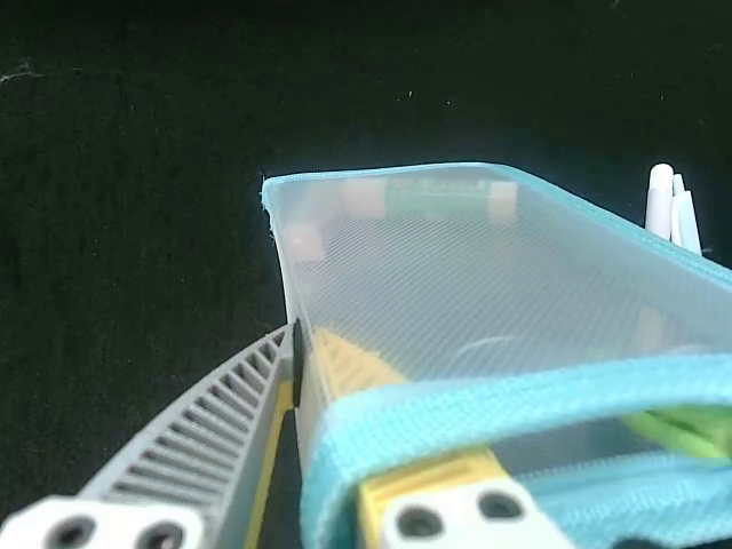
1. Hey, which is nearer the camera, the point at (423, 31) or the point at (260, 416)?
The point at (260, 416)
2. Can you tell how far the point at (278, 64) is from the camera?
Approximately 353 mm
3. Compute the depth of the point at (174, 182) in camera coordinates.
Approximately 337 mm
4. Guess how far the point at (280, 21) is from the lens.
Approximately 359 mm
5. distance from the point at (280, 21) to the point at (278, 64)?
Approximately 33 mm
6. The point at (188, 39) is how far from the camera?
Approximately 359 mm
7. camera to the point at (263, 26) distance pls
Approximately 359 mm
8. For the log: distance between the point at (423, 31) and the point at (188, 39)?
Approximately 161 mm
